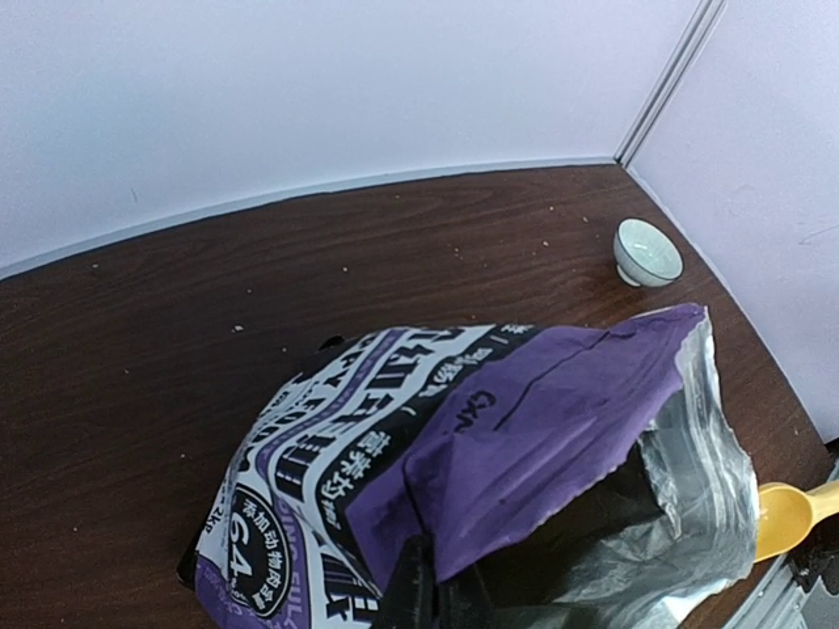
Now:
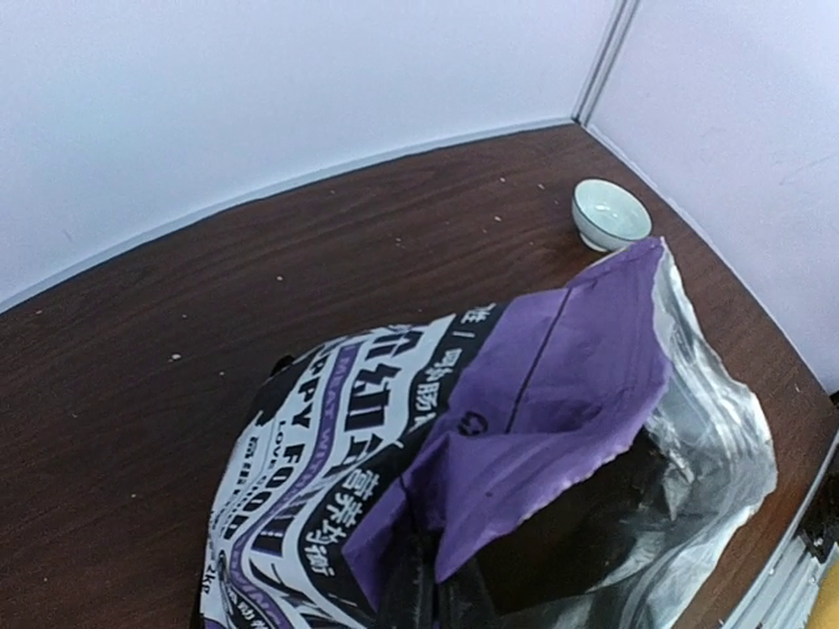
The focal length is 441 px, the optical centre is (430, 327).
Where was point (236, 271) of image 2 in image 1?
[303, 257]
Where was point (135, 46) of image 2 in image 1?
[242, 27]
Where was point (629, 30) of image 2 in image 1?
[680, 84]
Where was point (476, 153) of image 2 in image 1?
[529, 180]
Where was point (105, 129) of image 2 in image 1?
[196, 100]
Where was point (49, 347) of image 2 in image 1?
[104, 301]
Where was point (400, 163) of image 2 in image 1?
[460, 179]
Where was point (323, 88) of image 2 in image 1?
[403, 98]
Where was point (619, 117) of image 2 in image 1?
[659, 163]
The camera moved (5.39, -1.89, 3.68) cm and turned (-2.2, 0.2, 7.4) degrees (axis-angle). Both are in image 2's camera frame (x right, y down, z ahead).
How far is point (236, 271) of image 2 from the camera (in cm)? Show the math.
Same point in image 1: (303, 257)
Lens distortion: too large to triangulate
Depth by eye ~ 44.9 cm
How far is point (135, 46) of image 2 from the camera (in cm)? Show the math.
Same point in image 1: (242, 27)
Lens distortion: too large to triangulate
Depth by eye ~ 30.3 cm
